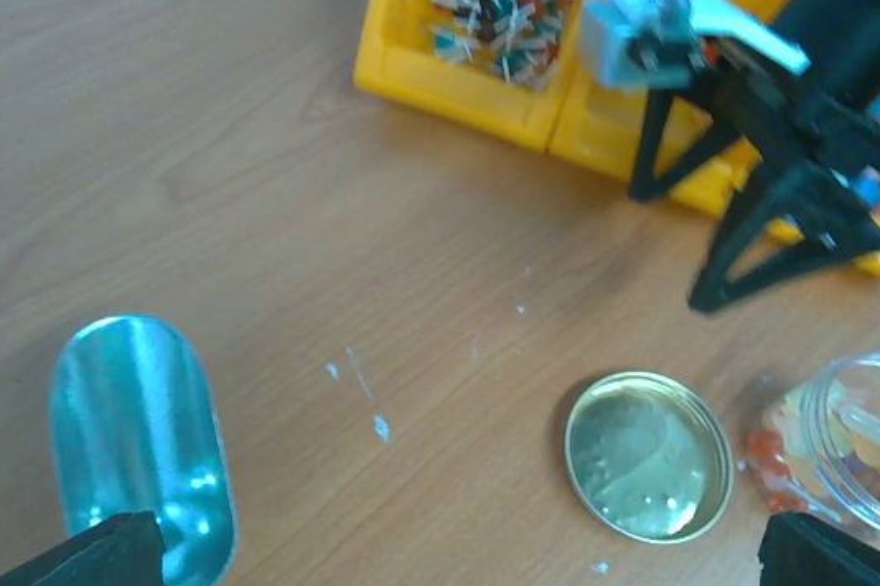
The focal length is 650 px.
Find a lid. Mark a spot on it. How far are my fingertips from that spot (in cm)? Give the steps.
Where the fingertips would meet: pixel (461, 554), depth: about 9.5 cm
Lid: pixel (648, 450), depth: about 32.7 cm
Forward = object depth - fingertip depth = 32.7 - 9.5 = 23.2 cm
Right of the fingertips: about 9.7 cm
Down from the fingertips: about 3.0 cm
Distance = sqrt(forward^2 + right^2 + down^2) = sqrt(23.2^2 + 9.7^2 + 3.0^2) = 25.3 cm
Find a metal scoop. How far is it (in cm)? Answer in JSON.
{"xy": [131, 405], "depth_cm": 24.9}
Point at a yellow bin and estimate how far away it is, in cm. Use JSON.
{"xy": [574, 120], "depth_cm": 36.8}
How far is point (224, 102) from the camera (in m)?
0.390
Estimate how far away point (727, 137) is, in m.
0.333
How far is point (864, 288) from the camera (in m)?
0.395
